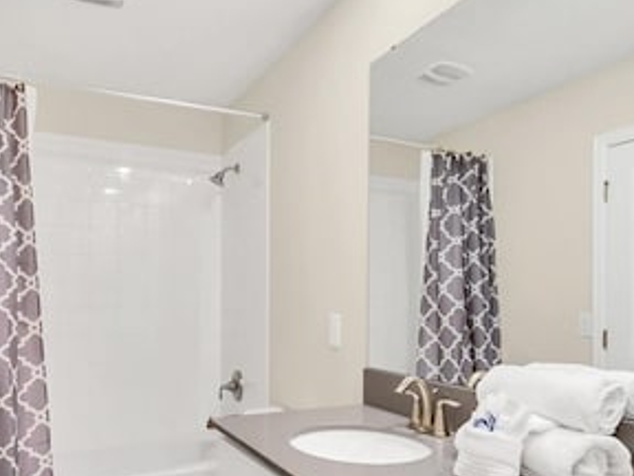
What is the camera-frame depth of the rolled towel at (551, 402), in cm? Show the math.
Edge pixels: (480, 381), (625, 409)
Physical span across the view ~ 29.3 cm
Span in pixels = sqrt((625 - 480)**2 + (409 - 381)**2) = 148 px
Focal length ~ 570 px
Depth = focal length * physical span / span in pixels = 570 * 29.3 / 148 = 112.8 cm
